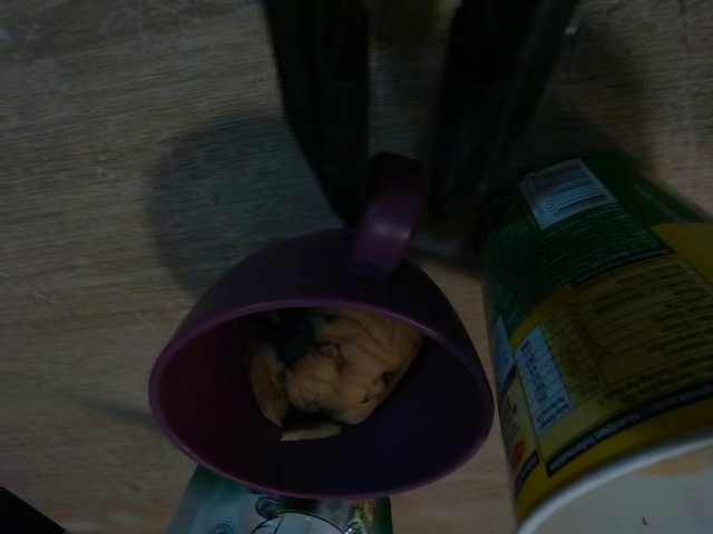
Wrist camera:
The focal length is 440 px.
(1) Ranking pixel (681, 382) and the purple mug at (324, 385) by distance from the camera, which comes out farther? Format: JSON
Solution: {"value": "purple mug at (324, 385)"}
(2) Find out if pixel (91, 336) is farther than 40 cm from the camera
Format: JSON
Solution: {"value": false}
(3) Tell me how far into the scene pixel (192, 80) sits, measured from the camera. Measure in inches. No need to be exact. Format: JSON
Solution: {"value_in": 5}
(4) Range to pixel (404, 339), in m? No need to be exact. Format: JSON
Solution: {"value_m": 0.14}
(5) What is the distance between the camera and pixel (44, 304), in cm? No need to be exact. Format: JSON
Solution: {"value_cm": 20}
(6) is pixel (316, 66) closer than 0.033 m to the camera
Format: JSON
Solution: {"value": false}
